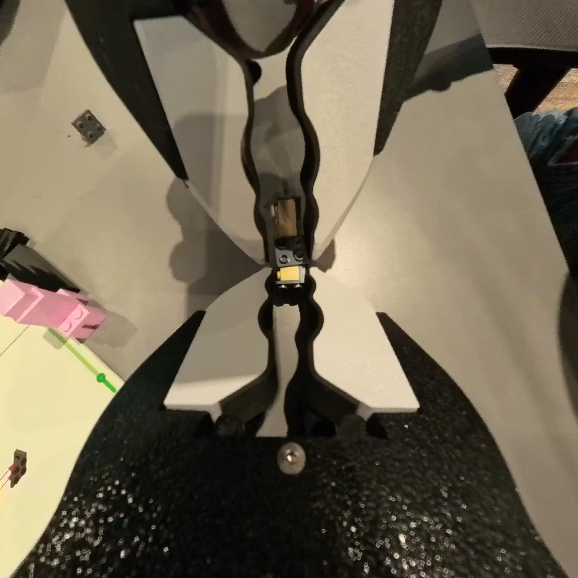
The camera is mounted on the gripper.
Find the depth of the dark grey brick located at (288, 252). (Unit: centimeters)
12.8 cm
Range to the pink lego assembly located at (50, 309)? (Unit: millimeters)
122 mm
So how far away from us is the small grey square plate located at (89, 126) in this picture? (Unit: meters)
0.174 m
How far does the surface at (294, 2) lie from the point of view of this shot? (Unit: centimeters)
7.8 cm
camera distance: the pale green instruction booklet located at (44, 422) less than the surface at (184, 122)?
Nope
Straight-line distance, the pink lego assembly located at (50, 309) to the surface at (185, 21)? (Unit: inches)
5.3 in
